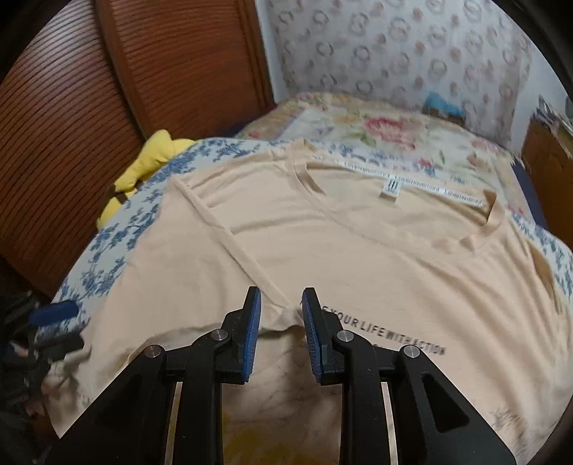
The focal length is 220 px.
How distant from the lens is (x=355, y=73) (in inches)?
55.76

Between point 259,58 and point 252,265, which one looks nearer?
point 252,265

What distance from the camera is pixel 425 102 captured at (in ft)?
4.191

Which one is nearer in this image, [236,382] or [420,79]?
[236,382]

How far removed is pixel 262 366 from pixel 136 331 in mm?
110

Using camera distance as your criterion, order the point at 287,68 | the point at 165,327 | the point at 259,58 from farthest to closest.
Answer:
the point at 287,68
the point at 259,58
the point at 165,327

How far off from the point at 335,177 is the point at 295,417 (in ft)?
0.692

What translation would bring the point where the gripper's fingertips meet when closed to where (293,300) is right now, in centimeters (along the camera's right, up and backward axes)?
(0.8, -0.7, -1.8)

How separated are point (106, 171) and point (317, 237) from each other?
77.0 cm

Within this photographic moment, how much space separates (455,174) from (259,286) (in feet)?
2.781

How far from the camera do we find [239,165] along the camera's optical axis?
255mm

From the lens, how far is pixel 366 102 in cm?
106.6

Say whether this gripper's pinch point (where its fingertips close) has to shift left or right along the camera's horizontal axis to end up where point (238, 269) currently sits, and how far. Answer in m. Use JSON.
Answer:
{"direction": "left", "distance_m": 0.033}

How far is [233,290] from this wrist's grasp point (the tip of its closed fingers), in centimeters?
4.7

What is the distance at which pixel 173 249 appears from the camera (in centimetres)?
18.3

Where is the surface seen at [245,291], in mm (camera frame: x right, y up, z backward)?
(-26, -40, -157)

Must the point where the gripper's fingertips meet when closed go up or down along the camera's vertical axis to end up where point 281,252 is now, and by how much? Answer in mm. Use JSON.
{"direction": "up", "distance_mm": 24}

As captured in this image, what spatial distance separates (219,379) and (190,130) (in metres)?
0.938

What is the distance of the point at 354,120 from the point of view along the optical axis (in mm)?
930

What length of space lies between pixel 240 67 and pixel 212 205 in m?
1.045

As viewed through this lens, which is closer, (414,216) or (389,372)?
(389,372)

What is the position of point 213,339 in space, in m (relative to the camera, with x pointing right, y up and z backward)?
(-0.026, -0.039, -0.075)

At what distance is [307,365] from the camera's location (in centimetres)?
11.7

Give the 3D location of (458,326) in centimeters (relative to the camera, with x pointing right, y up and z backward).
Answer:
(12.5, -6.3, -10.7)

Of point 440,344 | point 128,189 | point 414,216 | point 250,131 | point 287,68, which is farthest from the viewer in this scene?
point 287,68

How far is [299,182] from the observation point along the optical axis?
21.9cm

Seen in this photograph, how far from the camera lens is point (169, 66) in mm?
557
